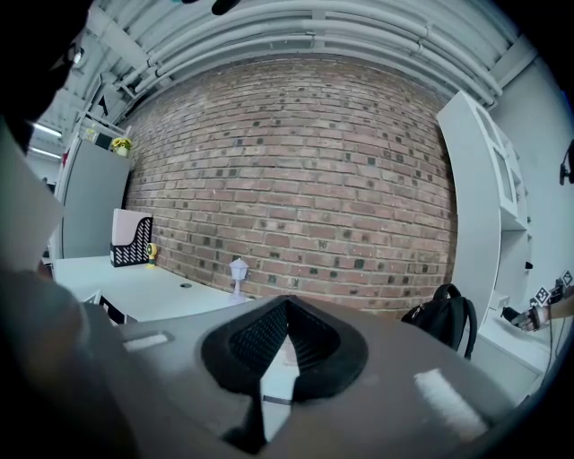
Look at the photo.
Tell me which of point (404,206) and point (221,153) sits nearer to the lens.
point (404,206)
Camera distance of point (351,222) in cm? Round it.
about 54cm
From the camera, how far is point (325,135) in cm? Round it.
about 57cm
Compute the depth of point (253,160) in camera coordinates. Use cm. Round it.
about 61cm
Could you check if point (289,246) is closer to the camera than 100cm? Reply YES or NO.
YES
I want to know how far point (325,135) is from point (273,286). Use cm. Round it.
about 75cm
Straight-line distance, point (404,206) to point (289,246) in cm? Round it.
about 58cm
